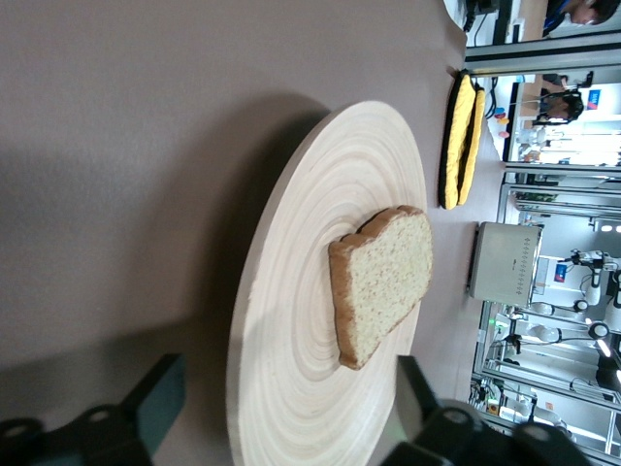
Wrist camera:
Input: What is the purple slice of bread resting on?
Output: The slice of bread is not purple but pale with a brown crust, and it rests on a round wooden plate.
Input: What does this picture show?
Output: It shows a sideways view of a slice of bread on a round wooden plate, with a robot gripper's dark fingers nearby and a lab-like room in the background.
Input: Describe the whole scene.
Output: A slice of bread sits on a round, light wooden plate on a plain tabletop, with dark gripper fingers reaching in from the edge of the frame. Beyond the plate are a yellow and black object and a pale box-shaped device. The background looks like a lab or workshop with glass partitions, robot arms and people, and the image appears turned on its side.
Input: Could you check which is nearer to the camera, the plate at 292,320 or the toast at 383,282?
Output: The plate is closer to the camera.
